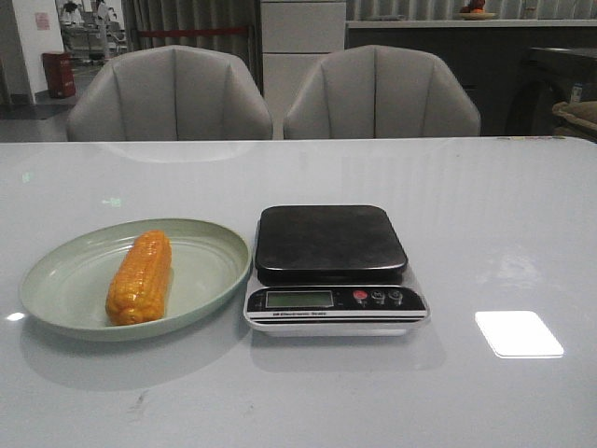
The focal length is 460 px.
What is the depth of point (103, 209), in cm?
63.1
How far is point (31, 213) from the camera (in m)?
0.617
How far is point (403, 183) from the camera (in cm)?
71.3
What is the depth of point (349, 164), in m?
0.814
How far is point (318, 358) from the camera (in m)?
0.351
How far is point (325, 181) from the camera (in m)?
0.733
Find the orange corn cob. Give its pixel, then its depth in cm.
(139, 287), 35.1 cm
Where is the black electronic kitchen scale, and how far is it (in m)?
(325, 270), 0.397 m
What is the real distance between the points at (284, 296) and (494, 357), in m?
0.169
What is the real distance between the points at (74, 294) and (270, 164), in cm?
46.3
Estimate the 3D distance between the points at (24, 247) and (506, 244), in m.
0.549
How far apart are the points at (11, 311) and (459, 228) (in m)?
0.485
